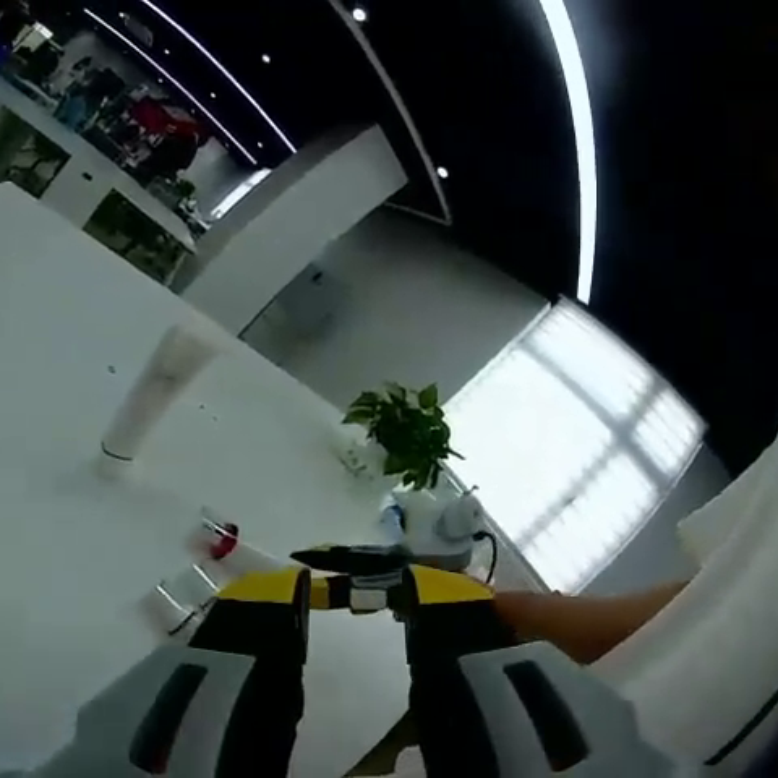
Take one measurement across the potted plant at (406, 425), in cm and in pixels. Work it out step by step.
Real size ~ 34.6 cm
Opposite edges: (379, 391), (442, 470)
Size in pixels = sqrt((442 - 379)**2 + (470 - 391)**2) = 101 px
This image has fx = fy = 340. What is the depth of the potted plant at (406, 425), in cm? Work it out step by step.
Distance = focal length * real size / size in pixels = 340 * 34.6 / 101 = 116.5 cm
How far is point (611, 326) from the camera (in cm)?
217.3
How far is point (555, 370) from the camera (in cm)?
231.6
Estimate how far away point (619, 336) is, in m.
2.125
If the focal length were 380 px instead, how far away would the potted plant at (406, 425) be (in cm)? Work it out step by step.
Distance = focal length * real size / size in pixels = 380 * 34.6 / 101 = 130.2 cm
